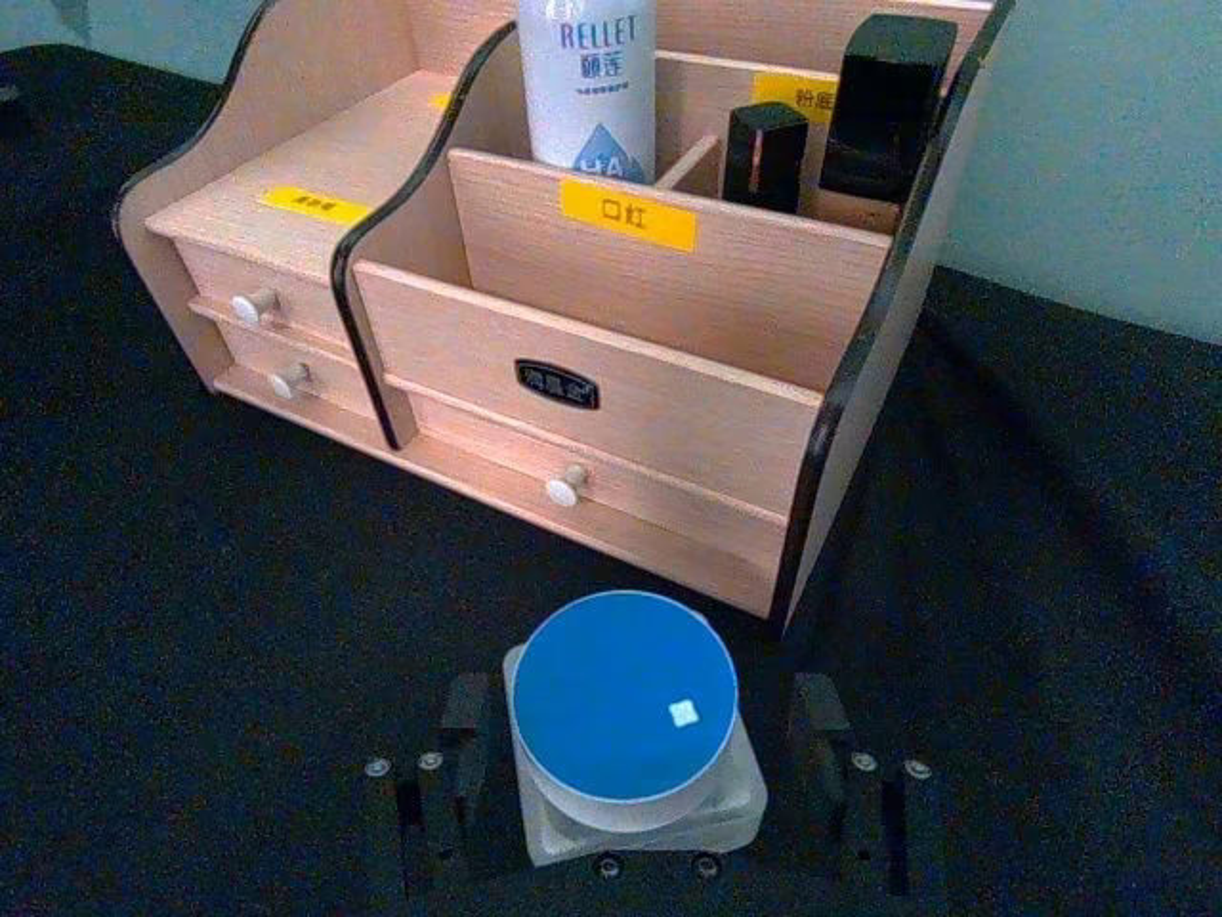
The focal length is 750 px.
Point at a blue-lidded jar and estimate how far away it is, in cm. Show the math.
Location: (625, 694)
Endpoints: (512, 744), (739, 714)
Apparent size = sqrt((739 - 512)^2 + (744 - 714)^2) = 229 px
True size: about 5.2 cm
Distance from the camera = focal length * true size / apparent size = 750 * 5.2 / 229 = 17.0 cm
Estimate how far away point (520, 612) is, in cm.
25.8
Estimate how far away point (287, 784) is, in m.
0.221
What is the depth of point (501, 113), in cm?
29.0
